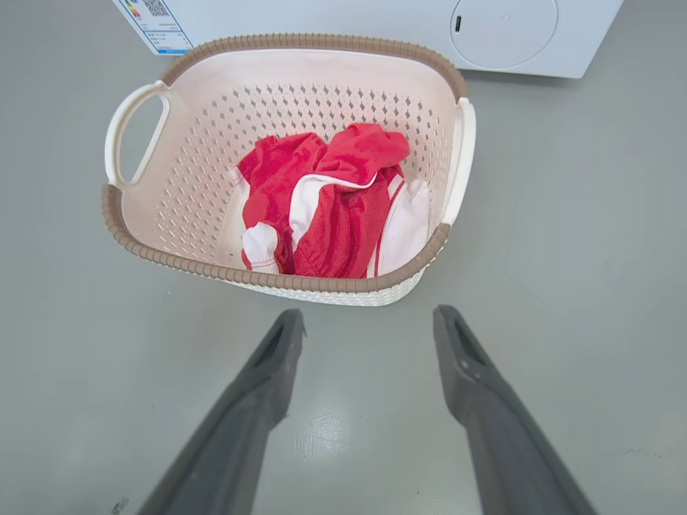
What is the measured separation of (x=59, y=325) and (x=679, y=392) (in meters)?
0.732

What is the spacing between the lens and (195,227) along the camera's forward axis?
16.64 inches

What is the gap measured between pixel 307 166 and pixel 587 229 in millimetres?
343

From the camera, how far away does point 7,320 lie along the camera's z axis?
1.577 feet

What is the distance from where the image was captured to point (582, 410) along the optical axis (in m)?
0.333

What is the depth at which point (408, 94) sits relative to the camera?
370 mm

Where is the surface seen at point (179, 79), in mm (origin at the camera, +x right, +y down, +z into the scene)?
(-172, -187, 389)

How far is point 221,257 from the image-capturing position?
449 millimetres

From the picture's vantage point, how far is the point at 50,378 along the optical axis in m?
0.439

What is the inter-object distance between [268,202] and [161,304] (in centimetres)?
18.7

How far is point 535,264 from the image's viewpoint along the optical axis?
399mm

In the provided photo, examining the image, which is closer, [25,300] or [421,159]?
[421,159]

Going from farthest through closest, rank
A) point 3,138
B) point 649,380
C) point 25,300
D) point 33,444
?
point 3,138 → point 25,300 → point 33,444 → point 649,380

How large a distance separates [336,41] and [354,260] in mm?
213

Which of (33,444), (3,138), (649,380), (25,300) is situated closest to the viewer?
(649,380)

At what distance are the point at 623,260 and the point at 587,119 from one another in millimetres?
202

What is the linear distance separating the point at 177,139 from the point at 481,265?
1.217 feet

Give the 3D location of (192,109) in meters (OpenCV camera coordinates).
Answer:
(-0.168, -0.164, 0.411)

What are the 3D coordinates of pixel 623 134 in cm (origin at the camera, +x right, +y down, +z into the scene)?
(36.4, -16.2, 44.4)

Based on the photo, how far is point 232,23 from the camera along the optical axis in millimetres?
512

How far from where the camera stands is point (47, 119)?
623 millimetres

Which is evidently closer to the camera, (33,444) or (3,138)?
(33,444)
